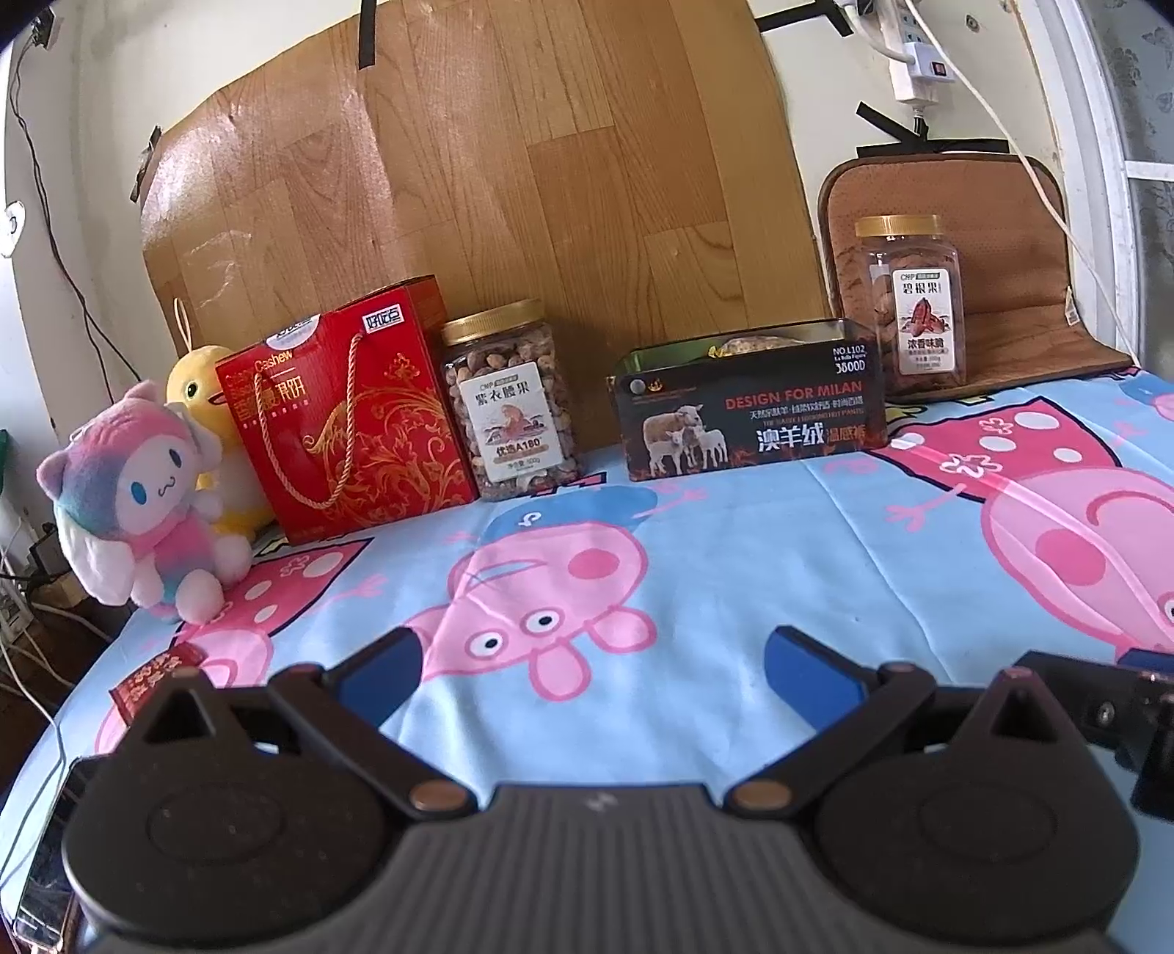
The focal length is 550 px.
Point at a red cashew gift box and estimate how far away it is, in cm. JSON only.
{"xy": [345, 410], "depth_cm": 41.6}
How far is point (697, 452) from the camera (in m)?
0.392
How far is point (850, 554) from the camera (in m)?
0.258
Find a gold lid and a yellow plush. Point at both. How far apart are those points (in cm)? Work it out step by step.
Gold lid: pixel (494, 322), depth ≈ 39.7 cm
Yellow plush: pixel (199, 381), depth ≈ 40.9 cm
Offset in the image plane ≈ 30.4 cm
Depth offset = 40.9 - 39.7 = 1.2 cm
Total distance = sqrt(offset in the image plane^2 + depth offset^2) = sqrt(30.4^2 + 1.2^2) = 30.4 cm
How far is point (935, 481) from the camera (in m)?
0.294
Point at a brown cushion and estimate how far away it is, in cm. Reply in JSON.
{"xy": [1013, 256], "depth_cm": 45.0}
